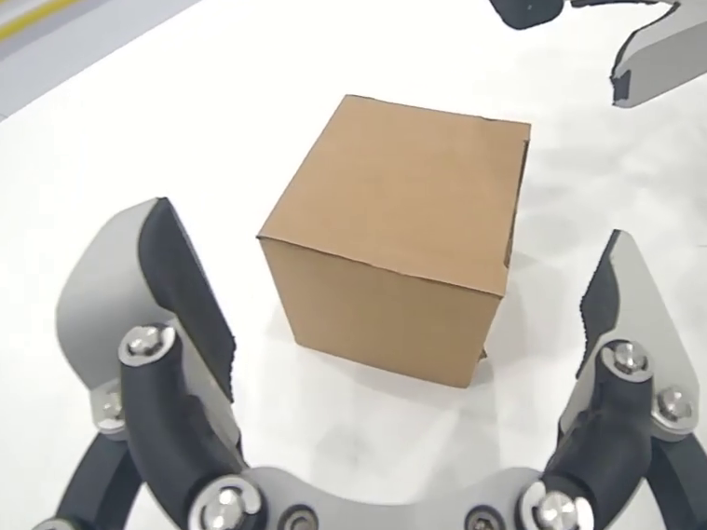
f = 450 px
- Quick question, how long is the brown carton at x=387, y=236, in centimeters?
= 11.0
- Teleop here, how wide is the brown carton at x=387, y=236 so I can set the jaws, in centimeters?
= 7.8
